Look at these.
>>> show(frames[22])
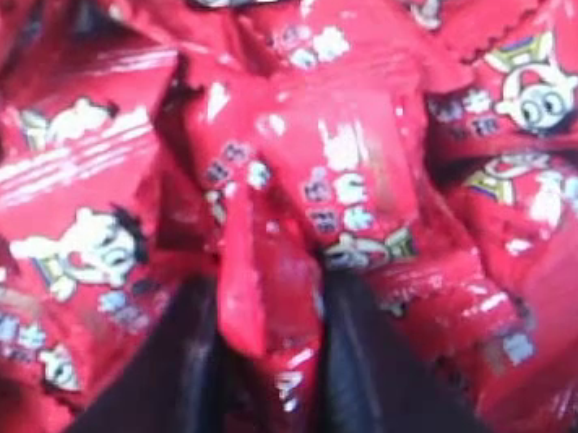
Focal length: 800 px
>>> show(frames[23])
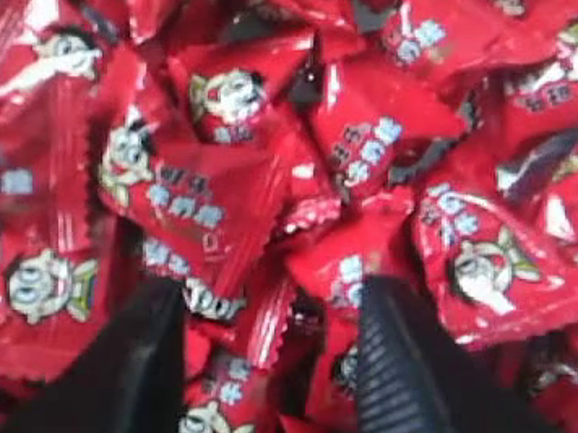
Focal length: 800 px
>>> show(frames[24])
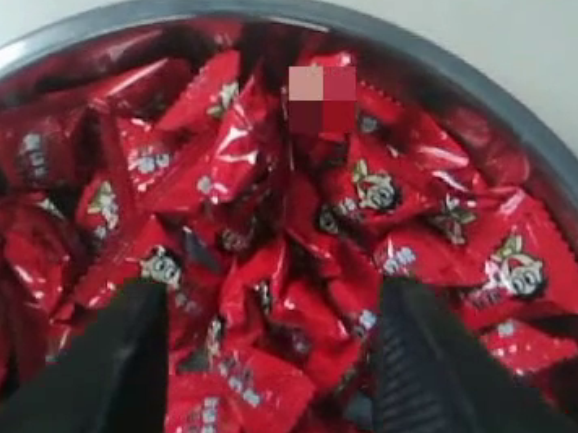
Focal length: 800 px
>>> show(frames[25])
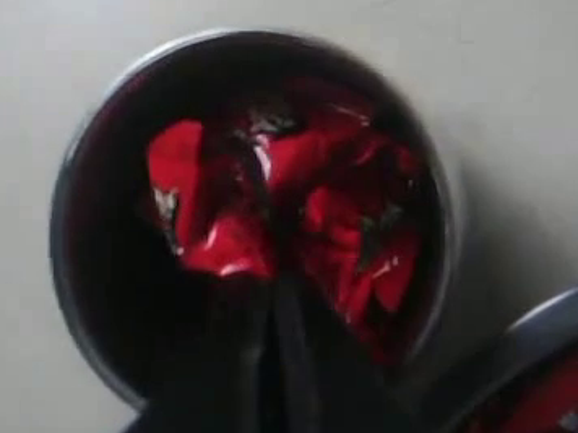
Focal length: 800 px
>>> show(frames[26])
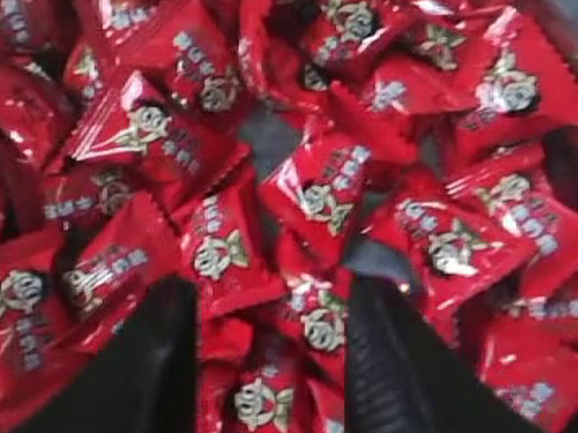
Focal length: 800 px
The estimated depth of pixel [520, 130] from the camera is 0.210 m.
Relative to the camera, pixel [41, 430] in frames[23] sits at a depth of 0.078 m.
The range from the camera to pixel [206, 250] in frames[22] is 0.127 m.
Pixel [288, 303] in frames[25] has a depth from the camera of 0.107 m.
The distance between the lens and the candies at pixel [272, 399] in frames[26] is 0.209 m.
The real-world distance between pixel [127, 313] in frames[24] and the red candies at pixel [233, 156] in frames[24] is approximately 0.109 m.
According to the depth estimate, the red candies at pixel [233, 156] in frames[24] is 0.208 m from the camera.
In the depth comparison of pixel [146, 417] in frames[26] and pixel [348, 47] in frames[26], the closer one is pixel [146, 417] in frames[26].
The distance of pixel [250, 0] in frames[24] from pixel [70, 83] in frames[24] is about 0.059 m.
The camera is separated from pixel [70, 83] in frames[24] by 0.230 m.
